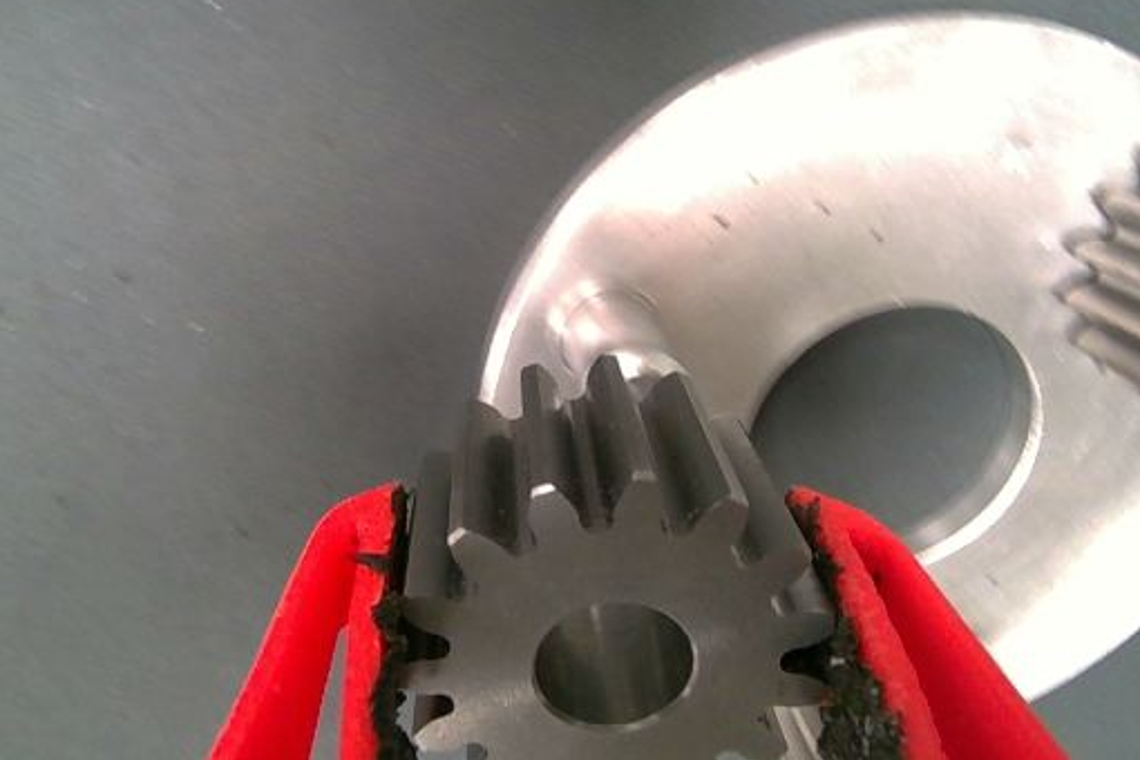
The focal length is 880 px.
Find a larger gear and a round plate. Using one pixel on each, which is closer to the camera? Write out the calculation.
Larger gear: at (611, 580), depth ≈ 7.7 cm
Round plate: at (863, 171), depth ≈ 13.2 cm
Depths: 7.7 < 13.2
Closer to the camera: larger gear
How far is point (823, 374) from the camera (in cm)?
15.1
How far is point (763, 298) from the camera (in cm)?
13.9
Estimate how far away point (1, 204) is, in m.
0.129
